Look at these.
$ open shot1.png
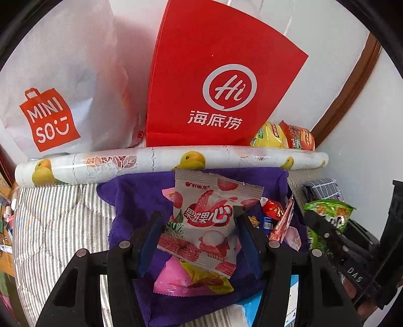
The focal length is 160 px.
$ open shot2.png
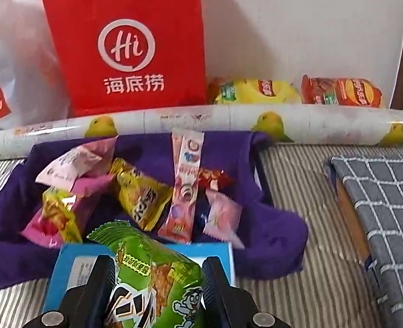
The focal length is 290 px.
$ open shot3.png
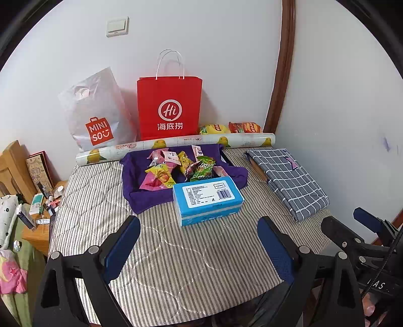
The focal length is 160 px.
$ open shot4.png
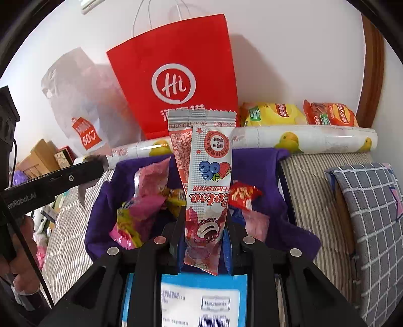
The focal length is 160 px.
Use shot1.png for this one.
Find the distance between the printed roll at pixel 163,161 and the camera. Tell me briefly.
The camera is 219 mm from the printed roll at pixel 163,161.

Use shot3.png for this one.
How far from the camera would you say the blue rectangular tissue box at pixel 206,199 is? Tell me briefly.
The depth is 349 mm.

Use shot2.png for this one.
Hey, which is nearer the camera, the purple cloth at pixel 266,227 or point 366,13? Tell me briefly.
The purple cloth at pixel 266,227 is closer.

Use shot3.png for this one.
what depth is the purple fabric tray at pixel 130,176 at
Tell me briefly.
The camera is 417 mm from the purple fabric tray at pixel 130,176.

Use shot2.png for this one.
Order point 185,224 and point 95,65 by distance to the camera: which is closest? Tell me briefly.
It's point 185,224.

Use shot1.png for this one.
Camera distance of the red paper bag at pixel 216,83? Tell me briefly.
186 mm, roughly.

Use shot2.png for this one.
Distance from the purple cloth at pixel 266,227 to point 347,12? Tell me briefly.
They're about 479 mm apart.

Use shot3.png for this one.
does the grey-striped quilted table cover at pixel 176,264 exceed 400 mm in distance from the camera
no

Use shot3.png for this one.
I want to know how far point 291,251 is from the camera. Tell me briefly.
The camera is 67 mm from point 291,251.

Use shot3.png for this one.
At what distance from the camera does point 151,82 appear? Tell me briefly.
Approximately 426 mm.

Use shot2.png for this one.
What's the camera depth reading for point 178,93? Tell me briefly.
About 446 mm.

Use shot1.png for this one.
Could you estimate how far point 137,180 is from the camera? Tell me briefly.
The camera is 211 mm from point 137,180.

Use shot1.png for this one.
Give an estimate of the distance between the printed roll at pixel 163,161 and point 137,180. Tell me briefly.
Roughly 47 mm in a straight line.

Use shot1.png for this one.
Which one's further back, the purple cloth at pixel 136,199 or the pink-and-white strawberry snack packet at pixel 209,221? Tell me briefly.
The purple cloth is more distant.

